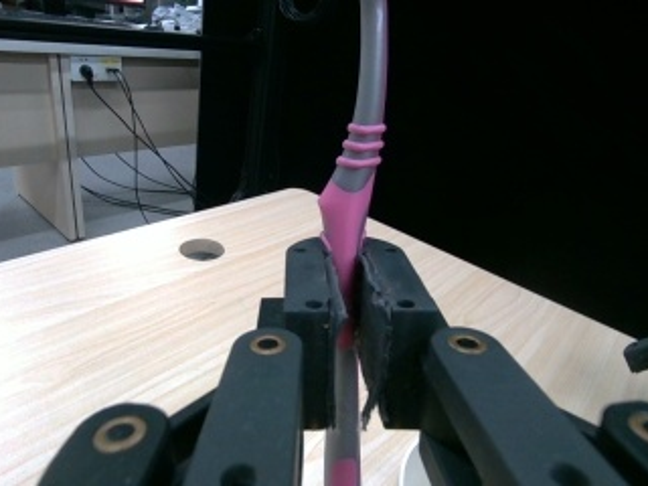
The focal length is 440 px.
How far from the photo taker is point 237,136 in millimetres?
1427

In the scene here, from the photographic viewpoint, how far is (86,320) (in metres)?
0.353

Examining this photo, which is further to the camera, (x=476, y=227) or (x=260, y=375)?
(x=476, y=227)

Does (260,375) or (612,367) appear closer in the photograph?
(260,375)

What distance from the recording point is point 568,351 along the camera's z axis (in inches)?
17.00

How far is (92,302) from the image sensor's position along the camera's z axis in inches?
14.74

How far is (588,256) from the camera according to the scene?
75.8 cm

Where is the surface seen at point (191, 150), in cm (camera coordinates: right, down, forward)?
(-59.0, -40.9, 192.7)

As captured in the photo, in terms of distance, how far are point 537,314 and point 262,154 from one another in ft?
3.148

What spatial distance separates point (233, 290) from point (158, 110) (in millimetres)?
1463

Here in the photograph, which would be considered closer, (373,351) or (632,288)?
(373,351)

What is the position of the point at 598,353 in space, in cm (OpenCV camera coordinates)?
(26.9, 10.8, 43.9)

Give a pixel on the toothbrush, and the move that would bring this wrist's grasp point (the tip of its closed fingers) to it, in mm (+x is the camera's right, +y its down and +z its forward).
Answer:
[355,203], offset (1, -16, -19)

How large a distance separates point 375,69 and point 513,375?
64mm

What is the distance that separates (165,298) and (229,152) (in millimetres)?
1122

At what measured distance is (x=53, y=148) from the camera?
143.7 centimetres

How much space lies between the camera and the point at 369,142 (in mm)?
92

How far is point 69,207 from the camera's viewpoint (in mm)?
1557
